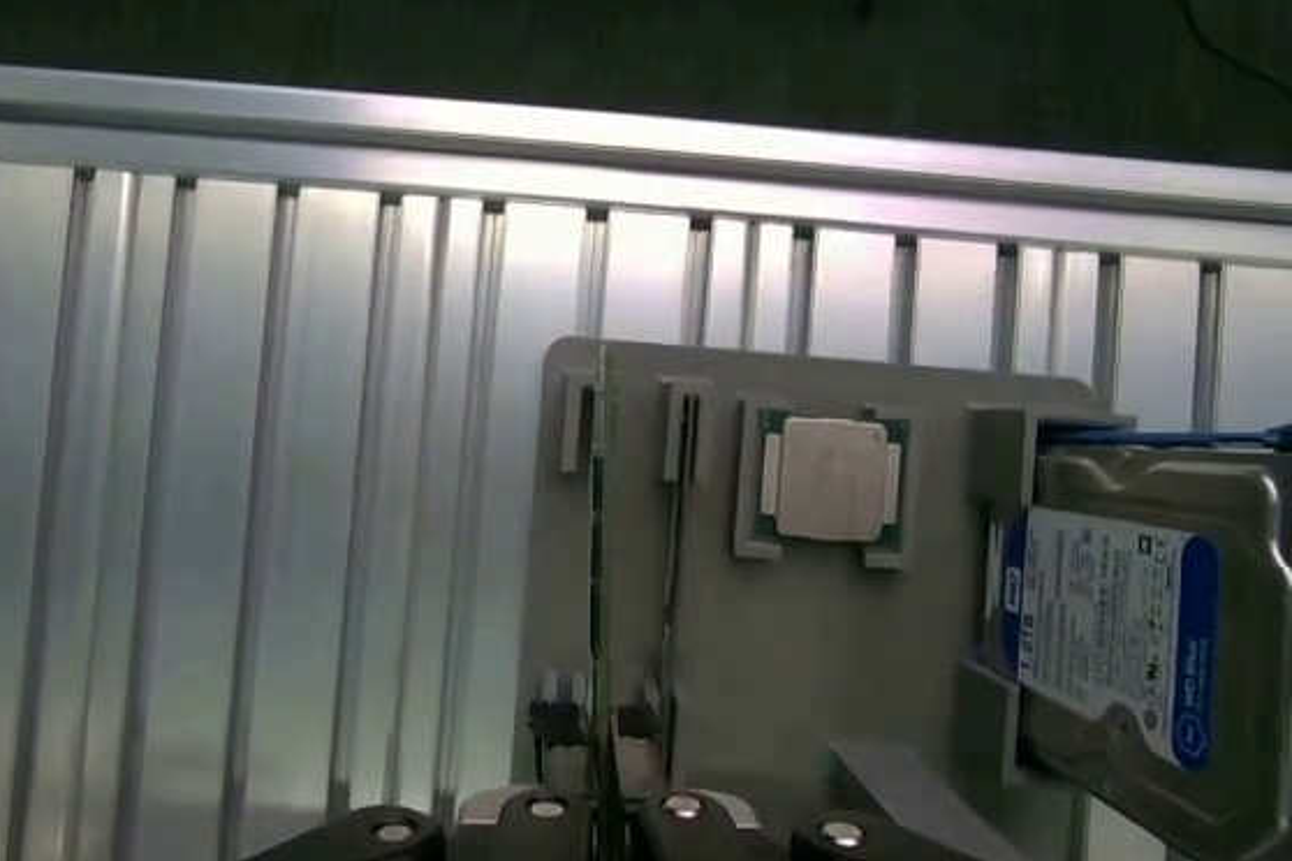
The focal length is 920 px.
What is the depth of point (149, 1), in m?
1.183
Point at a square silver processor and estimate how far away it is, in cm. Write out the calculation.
Location: (837, 464)
Edges: (832, 541), (840, 418)
Size in pixels = √((840 − 832)² + (541 − 418)²) = 123 px
Actual size ≈ 4.4 cm
Depth = focal length × actual size ÷ size in pixels = 920 × 4.4 ÷ 123 = 32.9 cm
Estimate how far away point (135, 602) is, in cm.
34.3
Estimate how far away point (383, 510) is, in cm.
34.5
